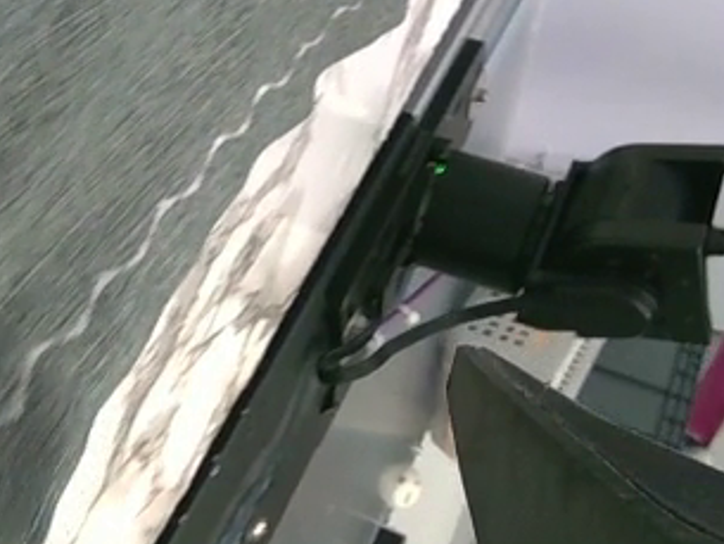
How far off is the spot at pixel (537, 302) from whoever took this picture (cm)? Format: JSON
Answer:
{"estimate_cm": 44.3}
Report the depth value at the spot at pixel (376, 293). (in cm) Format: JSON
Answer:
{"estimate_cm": 44.6}
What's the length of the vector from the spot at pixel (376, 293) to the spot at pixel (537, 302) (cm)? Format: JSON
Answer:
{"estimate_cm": 7.4}
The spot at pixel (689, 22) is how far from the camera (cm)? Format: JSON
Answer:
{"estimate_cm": 71.7}
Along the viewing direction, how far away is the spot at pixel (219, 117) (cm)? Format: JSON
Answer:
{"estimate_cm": 22.1}
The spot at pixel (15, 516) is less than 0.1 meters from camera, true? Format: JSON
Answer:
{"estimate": false}
